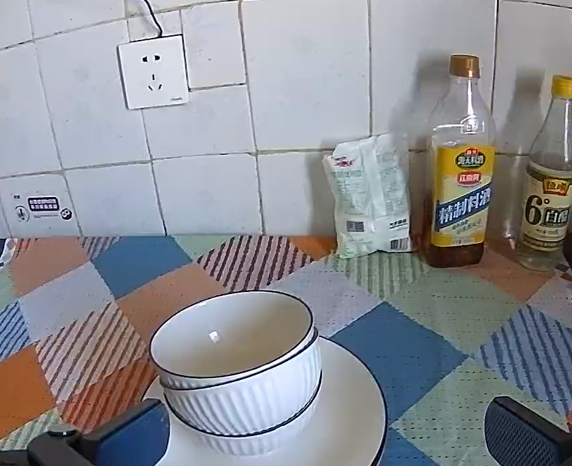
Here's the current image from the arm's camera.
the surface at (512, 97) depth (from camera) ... 56.0 cm
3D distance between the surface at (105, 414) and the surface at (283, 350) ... 22.5 cm
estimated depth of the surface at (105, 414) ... 44.0 cm
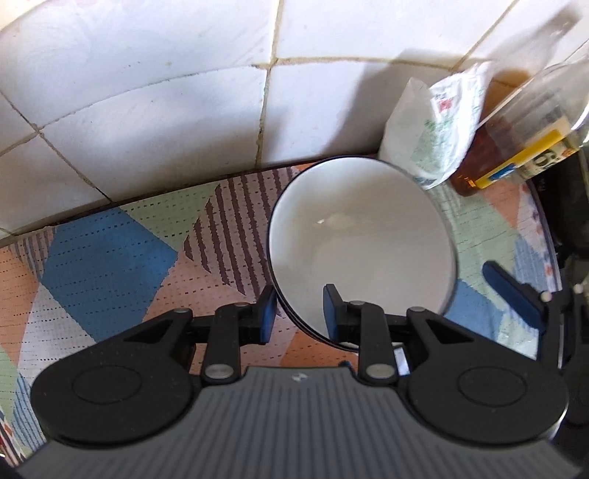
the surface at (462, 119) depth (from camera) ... 15.8 cm
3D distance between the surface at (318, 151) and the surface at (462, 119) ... 12.4 cm
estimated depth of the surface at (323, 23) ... 9.6 cm
